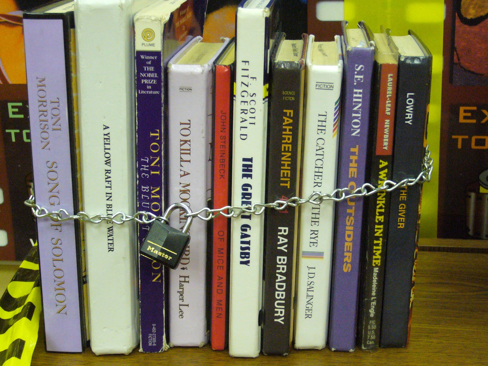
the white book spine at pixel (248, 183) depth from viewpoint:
41.3 cm.
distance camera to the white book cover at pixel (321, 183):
41.7 cm.
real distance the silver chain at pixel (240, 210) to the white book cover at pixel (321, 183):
4.9 cm.
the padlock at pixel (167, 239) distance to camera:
40.6 cm.
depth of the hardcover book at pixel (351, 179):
41.8 cm.
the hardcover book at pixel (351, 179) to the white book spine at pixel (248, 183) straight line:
5.9 cm.
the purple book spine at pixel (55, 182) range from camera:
41.5 cm.
